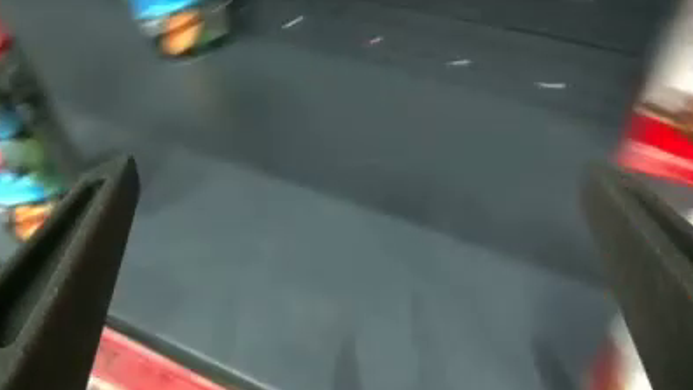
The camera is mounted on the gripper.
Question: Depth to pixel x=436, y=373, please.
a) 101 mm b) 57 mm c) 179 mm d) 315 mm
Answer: d)

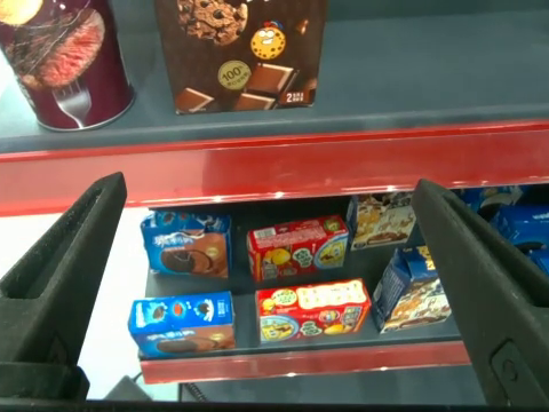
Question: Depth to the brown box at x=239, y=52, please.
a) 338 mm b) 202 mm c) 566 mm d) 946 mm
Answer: b)

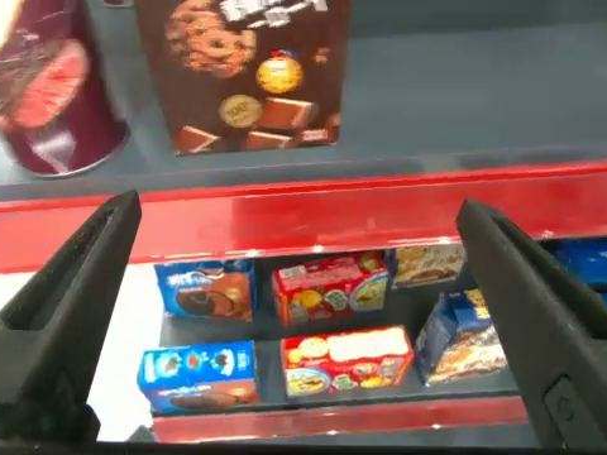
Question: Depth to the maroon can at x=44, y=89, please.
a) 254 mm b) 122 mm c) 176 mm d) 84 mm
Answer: c)

